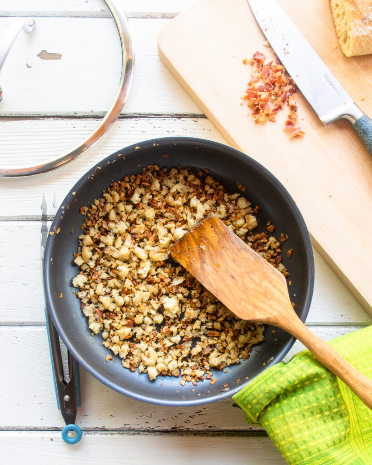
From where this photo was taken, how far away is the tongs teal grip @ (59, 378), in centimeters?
60.4 centimeters
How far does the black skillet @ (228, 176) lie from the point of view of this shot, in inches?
24.3 inches
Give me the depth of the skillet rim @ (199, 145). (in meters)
0.588 meters
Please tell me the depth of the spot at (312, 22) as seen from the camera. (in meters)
0.623 meters
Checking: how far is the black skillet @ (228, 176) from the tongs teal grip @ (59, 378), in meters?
0.284 meters
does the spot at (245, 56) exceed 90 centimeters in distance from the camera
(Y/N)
N
